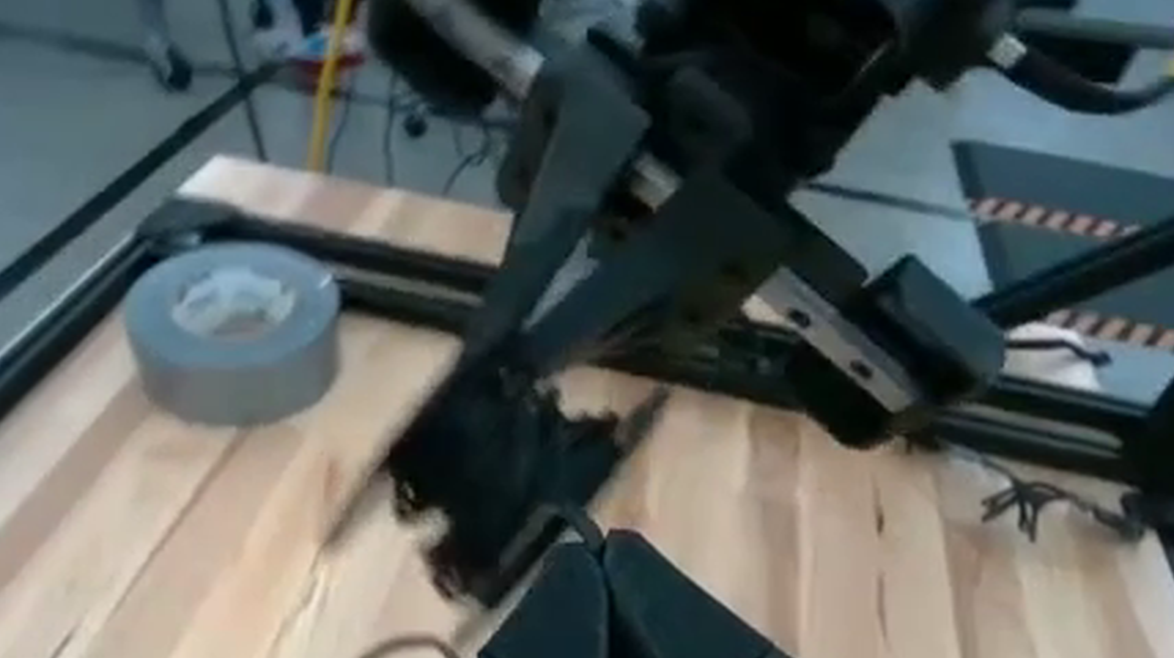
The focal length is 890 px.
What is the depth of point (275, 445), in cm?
55.1
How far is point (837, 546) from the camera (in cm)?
53.3
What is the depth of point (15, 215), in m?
2.026
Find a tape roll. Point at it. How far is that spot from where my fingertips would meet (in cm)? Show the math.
Where the fingertips would meet: at (588, 586), depth ≈ 11.0 cm
Tape roll: at (234, 308), depth ≈ 57.9 cm
Forward = object depth - fingertip depth = 57.9 - 11.0 = 46.9 cm
Right of the fingertips ≈ -18.7 cm
Down from the fingertips ≈ -9.9 cm
Total distance = √(forward² + right² + down²) = √(46.9² + (-18.7)² + (-9.9)²) = 51.5 cm
